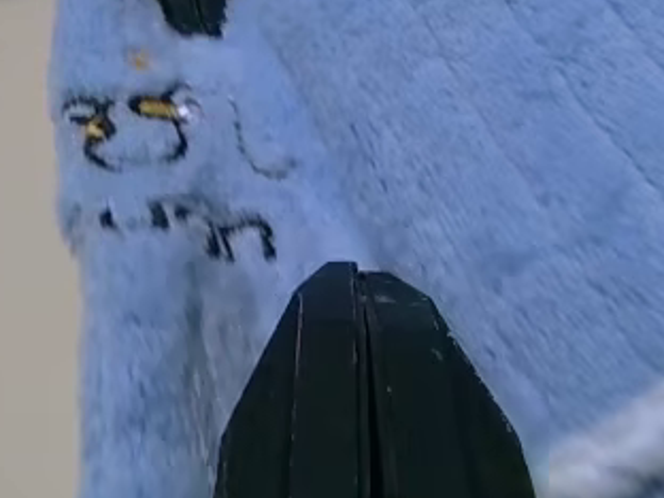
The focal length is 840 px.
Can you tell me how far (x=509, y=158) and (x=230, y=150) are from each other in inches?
1.95

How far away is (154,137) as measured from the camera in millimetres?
152

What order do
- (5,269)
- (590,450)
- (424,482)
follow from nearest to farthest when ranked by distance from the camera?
(424,482)
(590,450)
(5,269)

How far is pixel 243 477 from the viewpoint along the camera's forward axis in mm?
84

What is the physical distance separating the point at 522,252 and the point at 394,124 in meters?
0.04

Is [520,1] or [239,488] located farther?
[520,1]

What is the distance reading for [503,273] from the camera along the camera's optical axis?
132mm

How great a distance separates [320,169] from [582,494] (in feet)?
0.23

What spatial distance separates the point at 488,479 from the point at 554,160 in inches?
2.74

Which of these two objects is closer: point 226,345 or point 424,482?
point 424,482

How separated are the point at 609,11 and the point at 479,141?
1.29 inches

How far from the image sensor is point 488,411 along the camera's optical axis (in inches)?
3.71

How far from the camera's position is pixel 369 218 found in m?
0.15

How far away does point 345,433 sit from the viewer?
8.9cm

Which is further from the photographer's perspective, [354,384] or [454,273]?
[454,273]

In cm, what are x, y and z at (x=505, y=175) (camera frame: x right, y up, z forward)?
(2.8, 1.2, 14.1)

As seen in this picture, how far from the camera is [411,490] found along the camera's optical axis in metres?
0.08

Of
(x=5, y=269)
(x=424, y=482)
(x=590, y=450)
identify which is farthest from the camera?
(x=5, y=269)

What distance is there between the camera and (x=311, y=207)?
0.15m

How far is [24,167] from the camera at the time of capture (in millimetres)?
177

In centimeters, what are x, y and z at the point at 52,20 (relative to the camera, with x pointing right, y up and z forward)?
(-7.2, 5.9, 21.0)

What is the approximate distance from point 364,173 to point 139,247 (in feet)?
0.14

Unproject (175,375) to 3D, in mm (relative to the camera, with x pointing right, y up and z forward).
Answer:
(-22, -18, 119)
